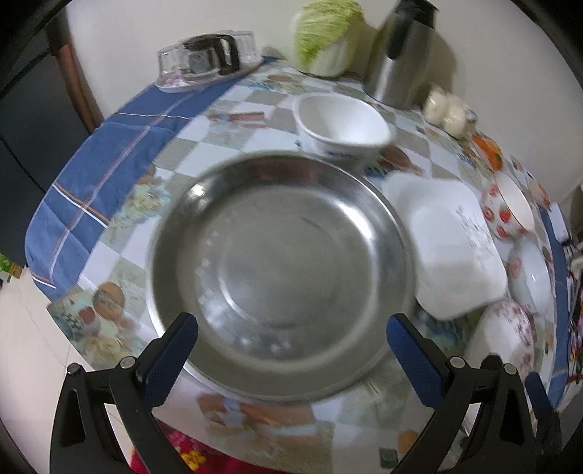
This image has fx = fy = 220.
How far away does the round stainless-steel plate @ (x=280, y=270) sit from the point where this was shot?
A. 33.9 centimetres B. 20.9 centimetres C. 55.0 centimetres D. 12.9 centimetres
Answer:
B. 20.9 centimetres
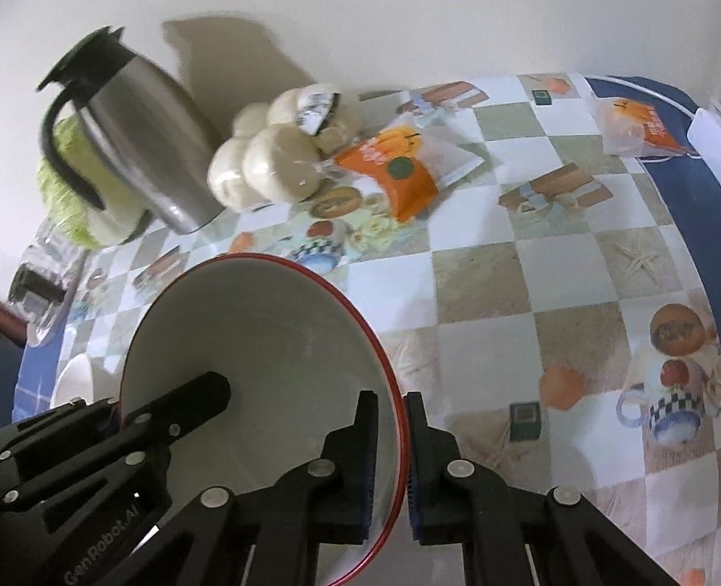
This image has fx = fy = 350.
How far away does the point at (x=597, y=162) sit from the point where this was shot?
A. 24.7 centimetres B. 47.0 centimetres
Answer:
A. 24.7 centimetres
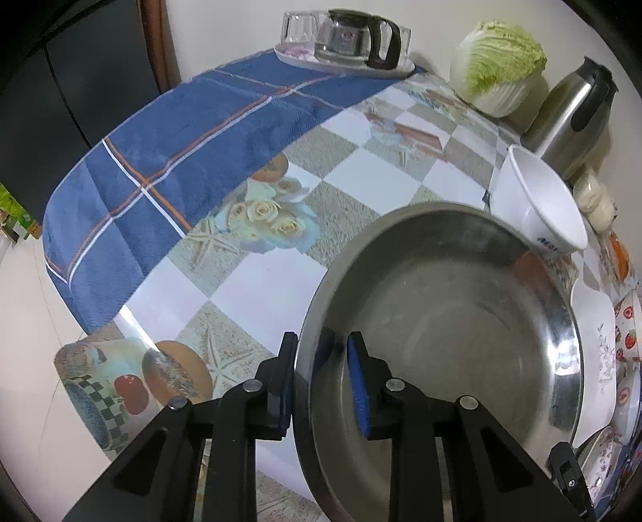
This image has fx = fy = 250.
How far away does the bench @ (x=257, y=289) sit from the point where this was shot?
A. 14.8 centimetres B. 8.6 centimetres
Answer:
A. 14.8 centimetres
